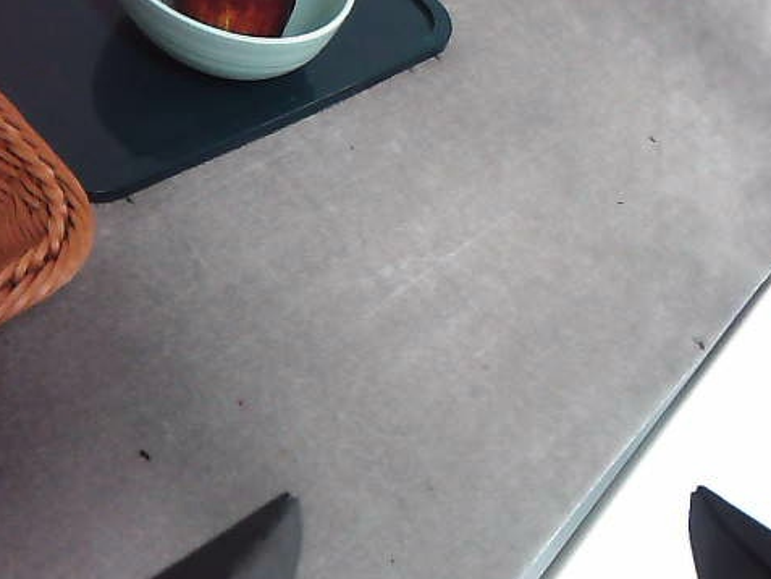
> Operator check: the bowl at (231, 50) left or right of TCP?
(A) right
(B) left
B
> Along the gripper's pointing direction, how far is the fingertip plane from the wicker basket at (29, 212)?
(A) 16.5 cm
(B) 27.0 cm
A
> What's the camera's distance to the bowl?
(A) 34.8 cm
(B) 69.1 cm
A
> What's the left-right and up-down distance between where the gripper is pointing and the wicker basket?
(A) 17.3 cm to the left / 1.8 cm up
(B) 17.3 cm to the right / 1.8 cm up
A
> My hand camera: how far up or down to the bowl from my aim?
(A) 7.4 cm down
(B) 7.4 cm up
B
